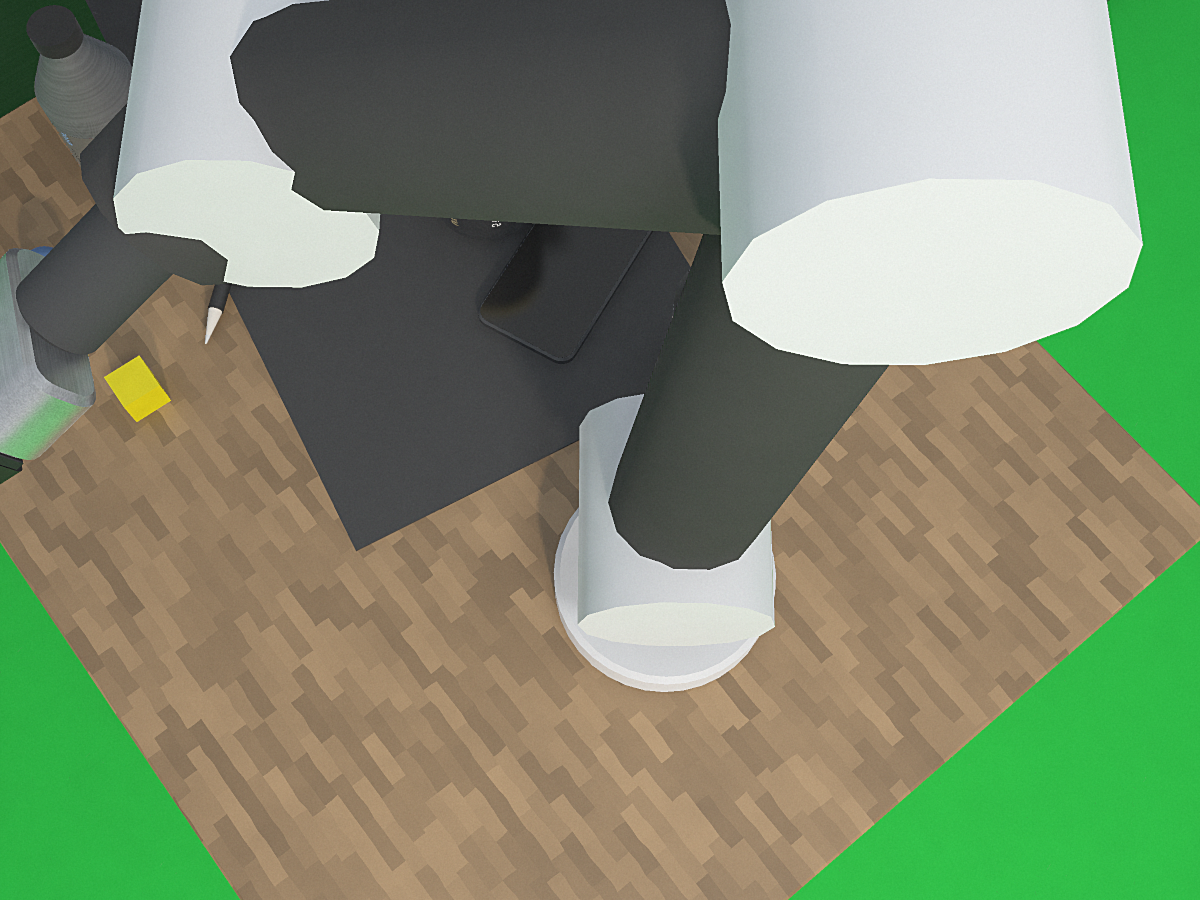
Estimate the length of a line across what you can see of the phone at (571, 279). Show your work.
Physical size ~ 7.7 cm
Edge pixels: (518, 247), (607, 302)
Size in the image = sqrt((607 - 518)**2 + (302 - 247)**2) = 105 px
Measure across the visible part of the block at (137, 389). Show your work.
Physical size ~ 3.6 cm
Edge pixels: (122, 366), (152, 411)
Size in the image = sqrt((152 - 122)**2 + (411 - 366)**2) = 54 px
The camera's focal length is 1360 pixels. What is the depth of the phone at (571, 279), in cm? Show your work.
Distance from the camera = focal length * physical size / size in the image = 1360 * 7.7 / 105 = 99.7 cm
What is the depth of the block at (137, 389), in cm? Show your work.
Distance from the camera = focal length * physical size / size in the image = 1360 * 3.6 / 54 = 90.7 cm
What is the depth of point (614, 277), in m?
0.975
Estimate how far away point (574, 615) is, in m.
0.865
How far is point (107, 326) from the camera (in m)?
0.629
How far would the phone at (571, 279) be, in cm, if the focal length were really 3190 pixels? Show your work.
Distance from the camera = focal length * physical size / size in the image = 3190 * 7.7 / 105 = 233.9 cm
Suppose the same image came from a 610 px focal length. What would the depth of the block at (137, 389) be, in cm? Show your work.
Distance from the camera = focal length * physical size / size in the image = 610 * 3.6 / 54 = 40.7 cm
